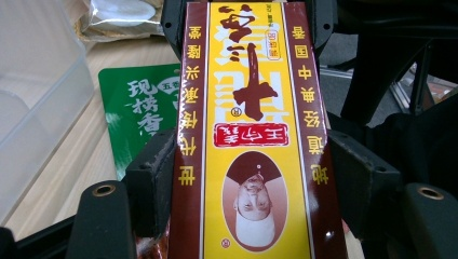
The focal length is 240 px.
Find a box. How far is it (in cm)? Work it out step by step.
Location: (248, 134)
Opposite edges: (177, 130), (325, 130)
Size in pixels = 325 − 177 = 148 px
Real size ≈ 5.2 cm
Distance from the camera = focal length × real size / size in pixels = 240 × 5.2 / 148 = 8.4 cm
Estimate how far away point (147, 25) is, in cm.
30.1
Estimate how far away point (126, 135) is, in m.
0.204
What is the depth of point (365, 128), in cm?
34.3
